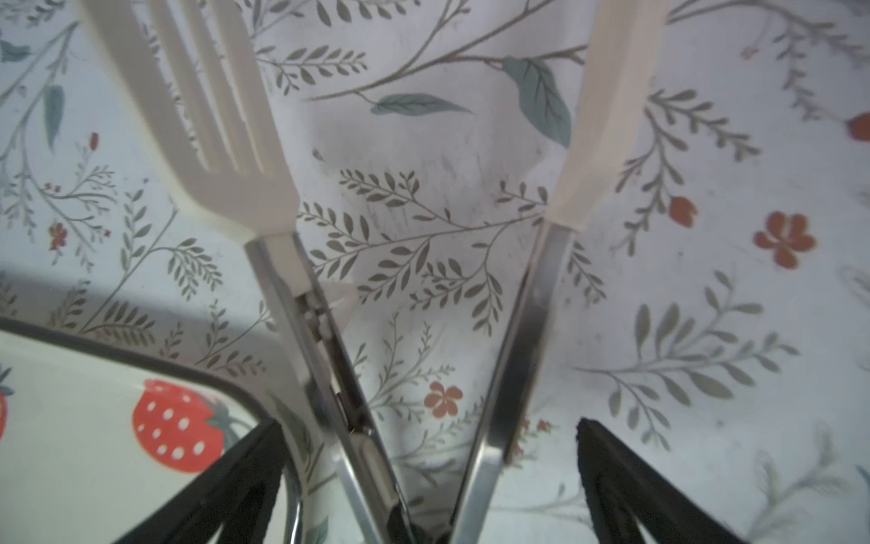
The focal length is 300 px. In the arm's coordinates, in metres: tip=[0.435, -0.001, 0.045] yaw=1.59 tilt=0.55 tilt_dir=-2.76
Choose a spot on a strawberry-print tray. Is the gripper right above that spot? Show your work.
Strawberry-print tray: pixel (113, 429)
Going straight down, the gripper lands at: (443, 403)
Offset right in the image ≈ -0.161 m
Offset up in the image ≈ -0.021 m
Image right, in the arm's axes = (cos(yaw), sin(yaw)) = (cos(1.59), sin(1.59)) = (-0.019, 1.000)
Image up, in the arm's axes = (-sin(yaw), cos(yaw)) = (-1.000, -0.019)
Move = offset right * image right + offset up * image up = -0.161 * (-0.019, 1.000) + (-0.021) * (-1.000, -0.019) = (0.024, -0.161) m
Goal = tip + move = (0.435, -0.001) + (0.024, -0.161) = (0.459, -0.162) m
Length of the move = sqrt(0.024^2 + (-0.161)^2) = 0.163 m
Lined up (within 0.02 m)? 0.163 >= 0.02, so no
